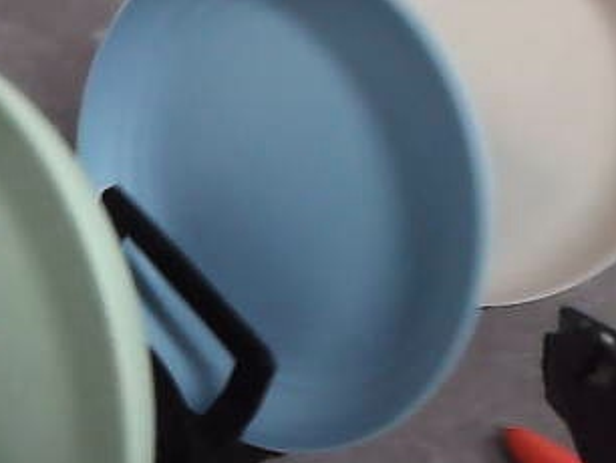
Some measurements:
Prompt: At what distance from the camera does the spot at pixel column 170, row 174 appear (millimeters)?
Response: 410 millimeters

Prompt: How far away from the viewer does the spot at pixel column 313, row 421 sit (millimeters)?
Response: 365 millimeters

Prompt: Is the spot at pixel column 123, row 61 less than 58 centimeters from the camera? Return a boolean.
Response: true

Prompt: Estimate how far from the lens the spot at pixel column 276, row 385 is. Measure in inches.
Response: 14.8 inches

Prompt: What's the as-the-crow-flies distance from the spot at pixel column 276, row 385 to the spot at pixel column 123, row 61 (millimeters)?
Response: 158 millimeters

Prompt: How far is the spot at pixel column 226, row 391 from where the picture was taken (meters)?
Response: 0.369 meters

